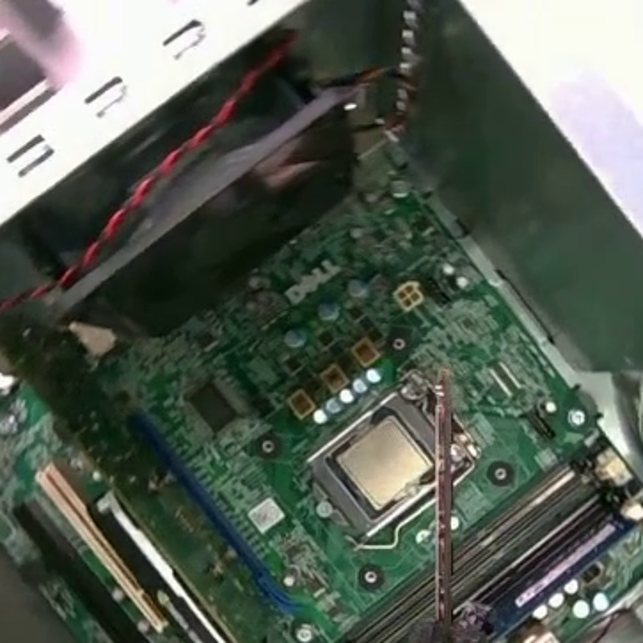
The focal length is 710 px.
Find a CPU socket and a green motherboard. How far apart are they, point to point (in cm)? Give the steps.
CPU socket: at (373, 471), depth: about 31.4 cm
Green motherboard: at (247, 453), depth: about 31.8 cm
Gap in the image plane: about 5.8 cm
Depth gap = 31.8 - 31.4 = 0.4 cm
Distance = sqrt(gap in the image plane^2 + depth gap^2) = sqrt(5.8^2 + 0.4^2) = 5.8 cm
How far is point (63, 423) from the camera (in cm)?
24.3
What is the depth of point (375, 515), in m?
0.32
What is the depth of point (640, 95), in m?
0.18
